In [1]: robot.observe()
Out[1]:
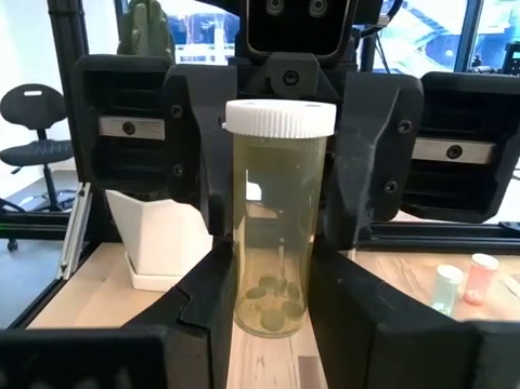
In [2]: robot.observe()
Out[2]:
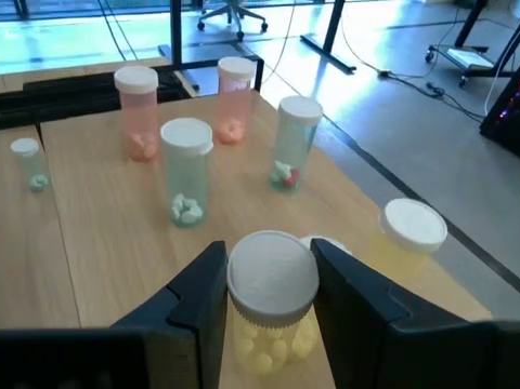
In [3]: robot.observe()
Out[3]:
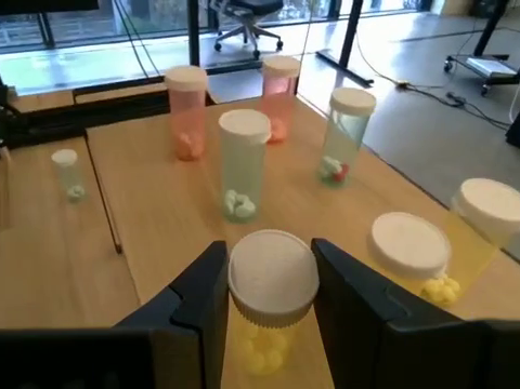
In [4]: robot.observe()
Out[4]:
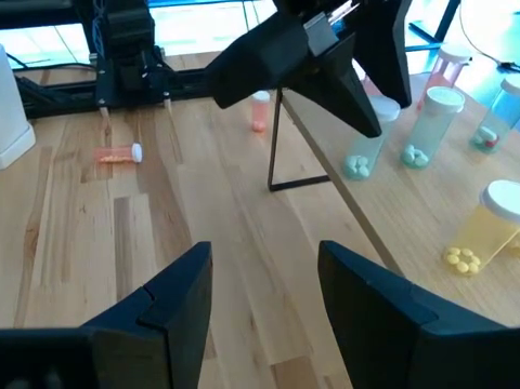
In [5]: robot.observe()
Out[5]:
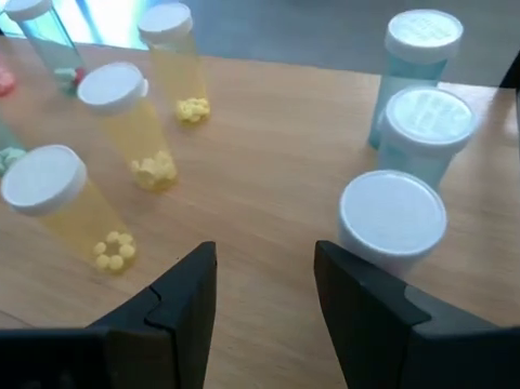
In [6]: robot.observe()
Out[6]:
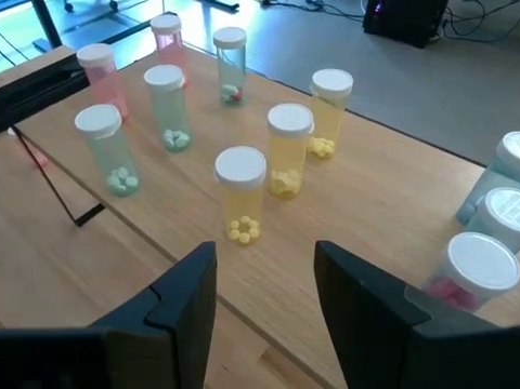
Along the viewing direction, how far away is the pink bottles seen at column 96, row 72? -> The distance between the camera and the pink bottles seen at column 96, row 72 comes out to 26.1cm.
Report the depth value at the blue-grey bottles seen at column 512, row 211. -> From the viewpoint of this photo, the blue-grey bottles seen at column 512, row 211 are 16.0cm away.
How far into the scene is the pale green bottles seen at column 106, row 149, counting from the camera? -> From the lens, the pale green bottles seen at column 106, row 149 are about 21.3cm away.
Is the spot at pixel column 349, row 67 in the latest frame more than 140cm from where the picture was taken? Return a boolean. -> True
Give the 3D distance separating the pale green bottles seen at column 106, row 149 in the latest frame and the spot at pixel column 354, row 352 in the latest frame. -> In the real scene, the pale green bottles seen at column 106, row 149 in the latest frame and the spot at pixel column 354, row 352 in the latest frame are separated by 18.8cm, point to point.
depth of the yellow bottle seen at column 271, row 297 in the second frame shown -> The range from the camera to the yellow bottle seen at column 271, row 297 in the second frame shown is 8.6cm.
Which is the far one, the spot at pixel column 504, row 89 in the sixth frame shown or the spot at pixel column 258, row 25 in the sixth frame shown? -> As for the spot at pixel column 504, row 89 in the sixth frame shown and the spot at pixel column 258, row 25 in the sixth frame shown, the farther away is the spot at pixel column 258, row 25 in the sixth frame shown.
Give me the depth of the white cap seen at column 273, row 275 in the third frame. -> As far as I can tell, the white cap seen at column 273, row 275 in the third frame is 9.2cm from the camera.
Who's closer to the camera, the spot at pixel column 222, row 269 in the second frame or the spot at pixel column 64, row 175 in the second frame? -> Of the spot at pixel column 222, row 269 in the second frame and the spot at pixel column 64, row 175 in the second frame, nearest the camera position is the spot at pixel column 222, row 269 in the second frame.
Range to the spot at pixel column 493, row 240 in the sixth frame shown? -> Relative to the camera, the spot at pixel column 493, row 240 in the sixth frame shown sits at a depth of 15.3cm.
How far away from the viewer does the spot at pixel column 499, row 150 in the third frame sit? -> Along the camera's viewing axis, the spot at pixel column 499, row 150 in the third frame is 227.3cm out.
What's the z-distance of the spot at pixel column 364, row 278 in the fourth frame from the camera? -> The z-distance from the camera to the spot at pixel column 364, row 278 in the fourth frame is 7.9cm.
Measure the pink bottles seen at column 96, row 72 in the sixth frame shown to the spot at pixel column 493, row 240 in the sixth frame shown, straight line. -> distance from the pink bottles seen at column 96, row 72 in the sixth frame shown to the spot at pixel column 493, row 240 in the sixth frame shown is roughly 27.3cm
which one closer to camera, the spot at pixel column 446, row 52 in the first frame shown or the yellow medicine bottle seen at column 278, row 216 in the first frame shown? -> In the depth comparison of the spot at pixel column 446, row 52 in the first frame shown and the yellow medicine bottle seen at column 278, row 216 in the first frame shown, the closer one is the yellow medicine bottle seen at column 278, row 216 in the first frame shown.
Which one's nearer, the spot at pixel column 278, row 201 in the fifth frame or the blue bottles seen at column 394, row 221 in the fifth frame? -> In the comparison between the spot at pixel column 278, row 201 in the fifth frame and the blue bottles seen at column 394, row 221 in the fifth frame, the closer to the camera is the blue bottles seen at column 394, row 221 in the fifth frame.
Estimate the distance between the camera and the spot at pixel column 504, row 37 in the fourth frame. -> In camera coordinates, the spot at pixel column 504, row 37 in the fourth frame has a depth of 311.2cm.
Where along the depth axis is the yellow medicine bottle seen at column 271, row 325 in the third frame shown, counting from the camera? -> The range from the camera to the yellow medicine bottle seen at column 271, row 325 in the third frame shown is 8.8cm.
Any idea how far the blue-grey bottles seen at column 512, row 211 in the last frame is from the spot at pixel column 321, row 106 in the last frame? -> The distance separating the blue-grey bottles seen at column 512, row 211 in the last frame and the spot at pixel column 321, row 106 in the last frame is roughly 12.5cm.
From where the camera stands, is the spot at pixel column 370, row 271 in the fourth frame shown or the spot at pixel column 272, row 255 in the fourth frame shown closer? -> In the depth comparison of the spot at pixel column 370, row 271 in the fourth frame shown and the spot at pixel column 272, row 255 in the fourth frame shown, the closer one is the spot at pixel column 370, row 271 in the fourth frame shown.
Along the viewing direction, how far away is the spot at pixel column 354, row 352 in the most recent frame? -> Looking through the camera, the spot at pixel column 354, row 352 in the most recent frame is about 8.0cm away.
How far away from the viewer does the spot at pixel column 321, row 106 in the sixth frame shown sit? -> The distance between the lens and the spot at pixel column 321, row 106 in the sixth frame shown is 23.9cm.
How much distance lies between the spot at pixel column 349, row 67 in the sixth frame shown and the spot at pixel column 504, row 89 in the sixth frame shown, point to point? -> distance from the spot at pixel column 349, row 67 in the sixth frame shown to the spot at pixel column 504, row 89 in the sixth frame shown is roughly 89.5cm
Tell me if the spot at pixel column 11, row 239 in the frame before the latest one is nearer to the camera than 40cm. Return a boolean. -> True
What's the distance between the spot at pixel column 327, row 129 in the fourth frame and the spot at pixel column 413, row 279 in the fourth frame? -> The real-world distance between the spot at pixel column 327, row 129 in the fourth frame and the spot at pixel column 413, row 279 in the fourth frame is approximately 16.0cm.
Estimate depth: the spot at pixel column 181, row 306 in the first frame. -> The estimated depth of the spot at pixel column 181, row 306 in the first frame from the camera is 6.5cm.
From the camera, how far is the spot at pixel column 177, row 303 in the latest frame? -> Relative to the camera, the spot at pixel column 177, row 303 in the latest frame sits at a depth of 6.6cm.
